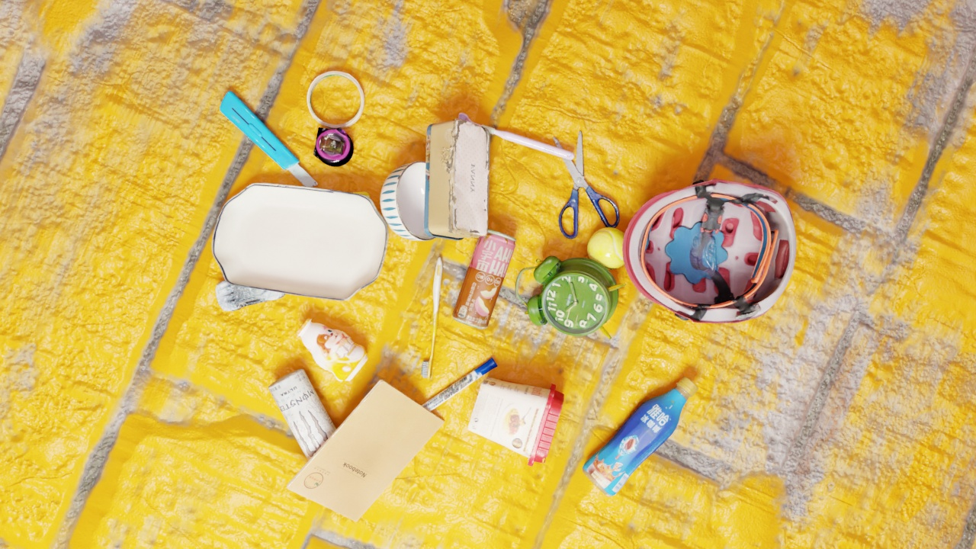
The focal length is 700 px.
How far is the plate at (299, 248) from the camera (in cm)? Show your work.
Edges: (214, 230), (385, 254)
Actual size ≈ 25.4 cm
Size in pixels = √((385 - 214)² + (254 - 230)²) = 173 px
Distance = focal length × actual size / size in pixels = 700 × 25.4 / 173 = 102.8 cm
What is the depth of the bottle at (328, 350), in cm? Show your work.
Edges: (302, 325), (359, 371)
Actual size ≈ 10.9 cm
Size in pixels = √((359 - 302)² + (371 - 325)²) = 73 px
Distance = focal length × actual size / size in pixels = 700 × 10.9 / 73 = 104.5 cm
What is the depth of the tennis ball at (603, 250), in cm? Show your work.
Edges: (609, 227), (609, 268)
Actual size ≈ 6.3 cm
Size in pixels = 268 - 227 = 41 px
Distance = focal length × actual size / size in pixels = 700 × 6.3 / 41 = 107.6 cm
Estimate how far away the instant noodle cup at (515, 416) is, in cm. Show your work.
Edges: (474, 403), (555, 429)
Actual size ≈ 12.8 cm
Size in pixels = √((555 - 474)² + (429 - 403)²) = 85 px
Distance = focal length × actual size / size in pixels = 700 × 12.8 / 85 = 105.4 cm
